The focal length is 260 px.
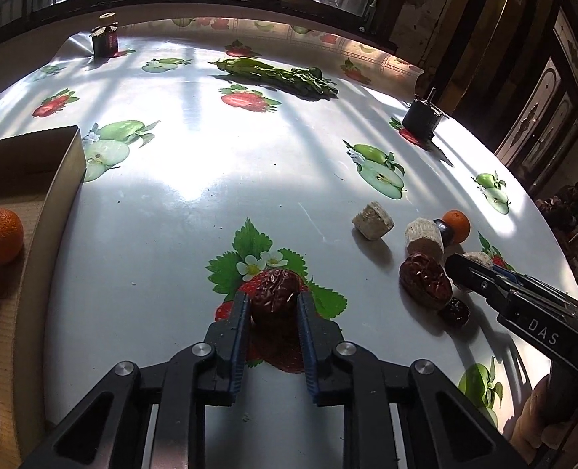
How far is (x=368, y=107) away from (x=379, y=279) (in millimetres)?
338

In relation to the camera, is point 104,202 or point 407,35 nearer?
point 104,202

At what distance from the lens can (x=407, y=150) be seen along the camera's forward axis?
1.032ft

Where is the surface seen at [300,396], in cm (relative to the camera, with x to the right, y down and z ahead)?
(0.6, 7.8, 10.6)

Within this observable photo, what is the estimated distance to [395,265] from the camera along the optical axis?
0.18m

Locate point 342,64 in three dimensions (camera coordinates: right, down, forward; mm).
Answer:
(131, -395, 499)

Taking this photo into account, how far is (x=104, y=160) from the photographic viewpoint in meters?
0.16

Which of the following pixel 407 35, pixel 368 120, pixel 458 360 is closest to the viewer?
pixel 458 360

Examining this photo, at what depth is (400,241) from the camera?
193 mm

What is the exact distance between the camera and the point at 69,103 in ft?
0.66

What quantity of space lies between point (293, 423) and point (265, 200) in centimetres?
14.0

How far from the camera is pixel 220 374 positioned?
0.07 m

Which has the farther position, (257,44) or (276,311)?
(257,44)

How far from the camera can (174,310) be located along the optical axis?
0.380ft

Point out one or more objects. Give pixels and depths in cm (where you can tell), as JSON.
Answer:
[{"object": "small round orange tangerine", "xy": [1, 236]}, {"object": "shallow brown cardboard box", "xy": [1, 183]}, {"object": "glossy white fruit-patterned worktop", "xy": [190, 167], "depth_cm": 17.9}, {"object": "wrinkled dark red dried date", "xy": [275, 295], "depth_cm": 12.0}]

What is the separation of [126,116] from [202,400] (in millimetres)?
258

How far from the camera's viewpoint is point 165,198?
156 mm

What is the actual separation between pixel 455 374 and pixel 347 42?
632mm
